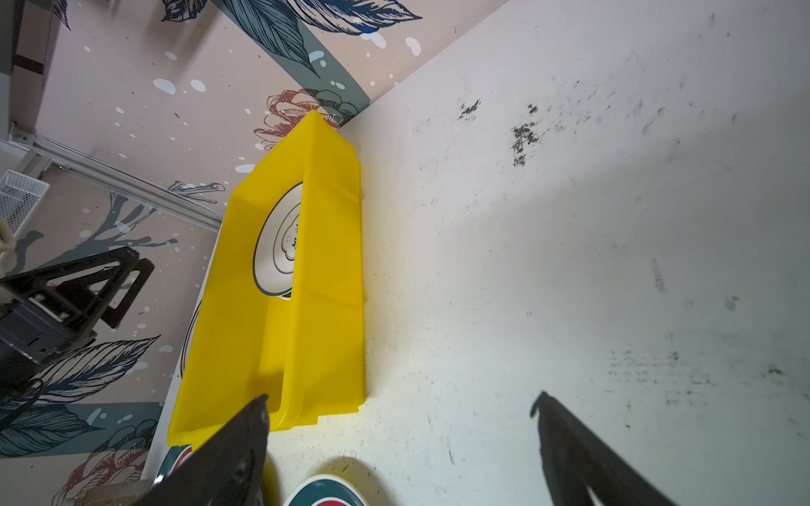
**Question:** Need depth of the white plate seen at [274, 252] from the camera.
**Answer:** Approx. 457 millimetres

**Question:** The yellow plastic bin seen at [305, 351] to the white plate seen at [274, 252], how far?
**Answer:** Approx. 260 millimetres

